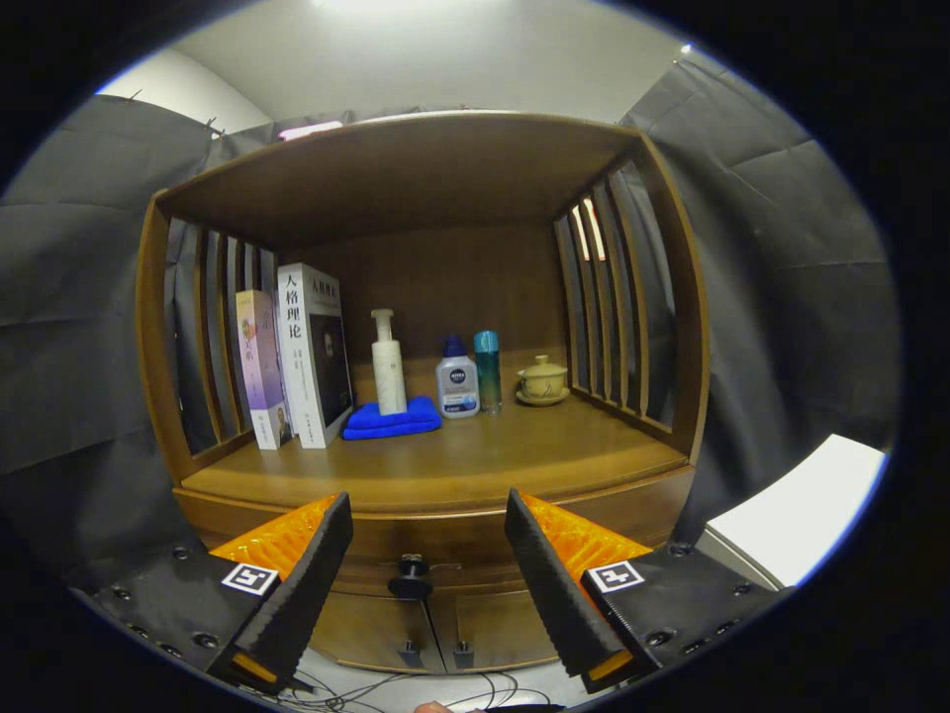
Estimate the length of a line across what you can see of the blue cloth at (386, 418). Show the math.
Actual size ≈ 12.2 cm
Edge pixels: (347, 424), (436, 412)
Size in pixels = √((436 − 347)² + (424 − 412)²) = 90 px
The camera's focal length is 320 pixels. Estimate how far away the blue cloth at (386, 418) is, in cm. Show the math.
Depth = focal length × actual size ÷ size in pixels = 320 × 12.2 ÷ 90 = 43.4 cm
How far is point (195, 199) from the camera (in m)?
0.251
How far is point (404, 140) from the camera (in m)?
0.240
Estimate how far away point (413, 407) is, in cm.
49.0
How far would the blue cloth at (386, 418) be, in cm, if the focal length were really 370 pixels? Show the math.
Depth = focal length × actual size ÷ size in pixels = 370 × 12.2 ÷ 90 = 50.2 cm
